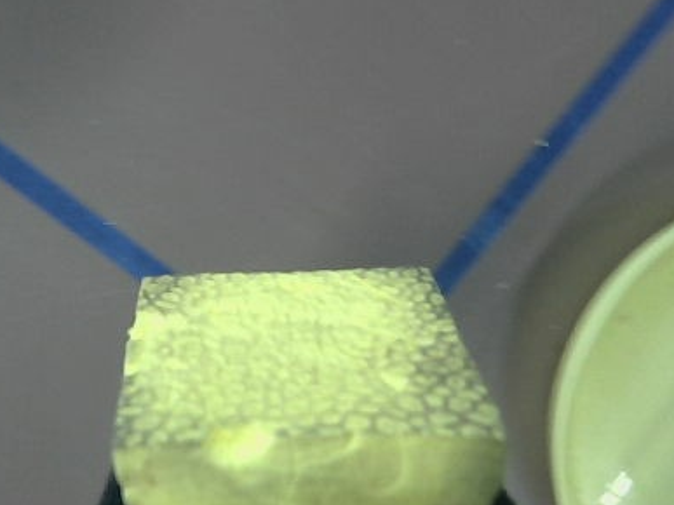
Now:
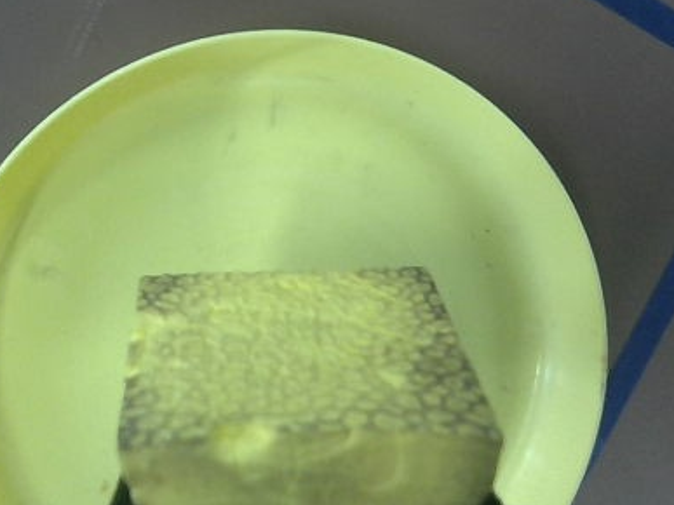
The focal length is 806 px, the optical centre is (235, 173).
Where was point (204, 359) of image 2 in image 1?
moved
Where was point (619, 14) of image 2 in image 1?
out of view
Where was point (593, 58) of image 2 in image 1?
out of view
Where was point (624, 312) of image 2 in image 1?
out of view
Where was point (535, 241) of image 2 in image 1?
out of view
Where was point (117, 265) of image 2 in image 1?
out of view
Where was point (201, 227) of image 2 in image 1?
out of view
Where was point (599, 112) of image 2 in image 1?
out of view
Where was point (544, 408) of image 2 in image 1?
out of view
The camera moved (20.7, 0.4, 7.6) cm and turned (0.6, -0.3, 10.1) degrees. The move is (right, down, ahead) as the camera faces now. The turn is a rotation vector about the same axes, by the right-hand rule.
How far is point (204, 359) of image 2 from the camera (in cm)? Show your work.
In image 1: it moved, so can't triangulate
Depth ≈ 14.2 cm
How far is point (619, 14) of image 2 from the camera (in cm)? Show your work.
In image 1: out of view, so can't triangulate
Depth ≈ 23.8 cm
